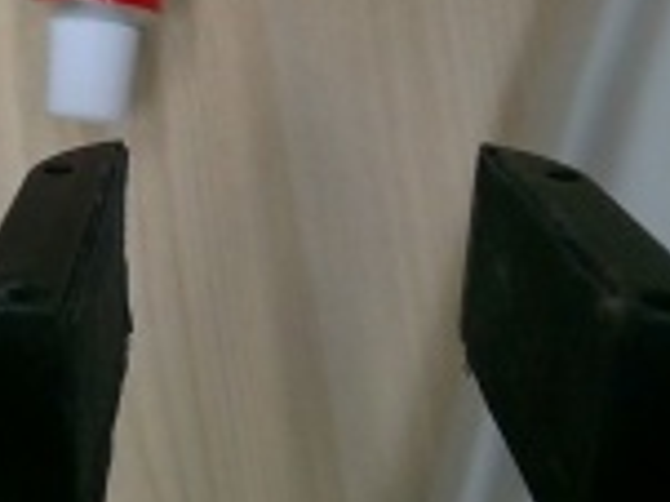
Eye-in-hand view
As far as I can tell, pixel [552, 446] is 8 centimetres from the camera.
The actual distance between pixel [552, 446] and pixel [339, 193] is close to 10 centimetres.
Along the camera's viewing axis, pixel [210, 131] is 17 centimetres out.
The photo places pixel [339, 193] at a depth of 17 centimetres.
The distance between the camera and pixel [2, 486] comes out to 7 centimetres.
